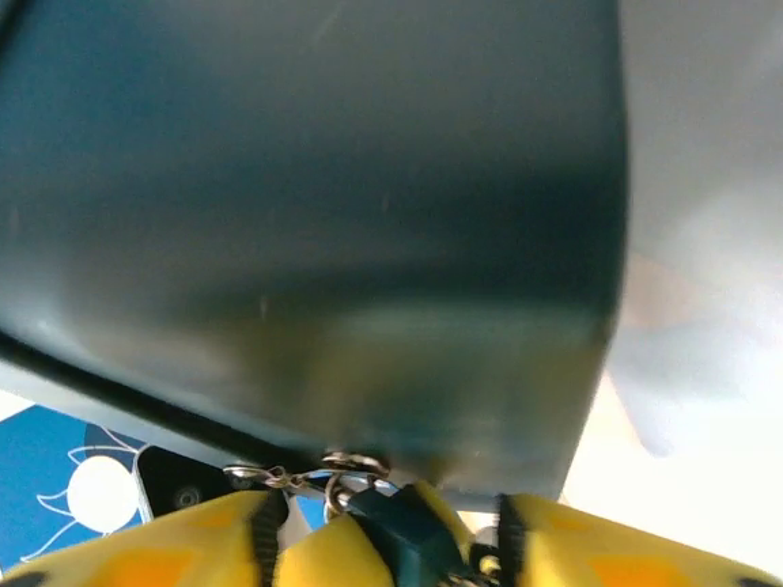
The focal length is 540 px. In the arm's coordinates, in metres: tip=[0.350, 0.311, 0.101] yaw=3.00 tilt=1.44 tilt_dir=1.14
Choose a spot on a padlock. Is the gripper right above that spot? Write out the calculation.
Padlock: pixel (418, 552)
Going straight down, the gripper lands at: (388, 516)
Gap right in the image ≈ 0.005 m
Gap up in the image ≈ 0.005 m, after correcting for the viewing angle (in raw pixels, the point is below the landing spot)
Image right, in the arm's axes = (cos(yaw), sin(yaw)) = (cos(3.00), sin(3.00)) = (-0.990, 0.141)
Image up, in the arm's axes = (-sin(yaw), cos(yaw)) = (-0.141, -0.990)
Move = gap right × image right + gap up × image up = 0.005 × (-0.990, 0.141) + 0.005 × (-0.141, -0.990) = (-0.006, -0.004) m
New position = tip + move = (0.350, 0.311) + (-0.006, -0.004) = (0.344, 0.307) m
Distance to move = √((-0.006)² + (-0.004)²) = 0.007 m
Lined up (within 0.02 m)? 0.007 < 0.02, so yes
